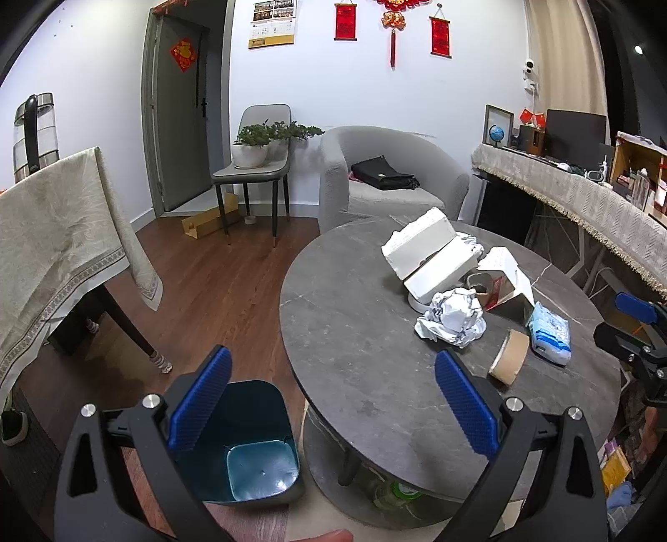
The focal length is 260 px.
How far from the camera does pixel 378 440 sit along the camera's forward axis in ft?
0.463

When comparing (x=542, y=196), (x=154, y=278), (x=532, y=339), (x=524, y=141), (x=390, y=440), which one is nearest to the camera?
(x=390, y=440)

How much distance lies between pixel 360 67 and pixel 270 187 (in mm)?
1055

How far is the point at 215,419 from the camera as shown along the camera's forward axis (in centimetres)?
45.4

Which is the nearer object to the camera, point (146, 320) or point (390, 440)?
point (390, 440)

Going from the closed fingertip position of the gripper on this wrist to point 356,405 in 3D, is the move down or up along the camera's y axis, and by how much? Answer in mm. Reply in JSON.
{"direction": "down", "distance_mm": 57}

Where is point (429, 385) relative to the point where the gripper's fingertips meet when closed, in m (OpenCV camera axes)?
(0.076, 0.051, 0.046)

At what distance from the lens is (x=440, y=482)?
11.1 centimetres

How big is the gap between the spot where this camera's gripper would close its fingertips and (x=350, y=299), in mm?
136

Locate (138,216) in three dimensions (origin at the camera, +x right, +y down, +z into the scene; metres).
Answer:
(-1.660, -0.512, 1.691)

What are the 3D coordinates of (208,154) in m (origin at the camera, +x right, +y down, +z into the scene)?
(-1.395, -1.375, 2.426)

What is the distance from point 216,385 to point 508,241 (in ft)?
1.761

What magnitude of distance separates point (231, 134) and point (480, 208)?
1748 millimetres

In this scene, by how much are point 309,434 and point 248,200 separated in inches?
62.62

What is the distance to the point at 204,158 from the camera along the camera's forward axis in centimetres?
238.2

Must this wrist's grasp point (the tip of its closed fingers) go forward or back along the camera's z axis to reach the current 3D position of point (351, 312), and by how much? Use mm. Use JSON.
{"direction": "forward", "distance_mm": 116}

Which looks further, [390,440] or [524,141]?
[524,141]

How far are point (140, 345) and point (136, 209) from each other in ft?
5.550

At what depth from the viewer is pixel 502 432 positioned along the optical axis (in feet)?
0.184

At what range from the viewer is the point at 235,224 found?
5.678 ft

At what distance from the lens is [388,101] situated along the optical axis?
1.326m

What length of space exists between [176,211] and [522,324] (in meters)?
2.516

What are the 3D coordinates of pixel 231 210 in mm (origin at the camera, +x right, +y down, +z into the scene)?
(-703, -462, 1660)

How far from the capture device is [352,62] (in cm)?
119.6

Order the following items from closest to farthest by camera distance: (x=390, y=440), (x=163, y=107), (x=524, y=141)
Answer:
(x=390, y=440), (x=524, y=141), (x=163, y=107)

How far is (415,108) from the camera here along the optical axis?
4.368ft

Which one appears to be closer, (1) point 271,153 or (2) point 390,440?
(2) point 390,440
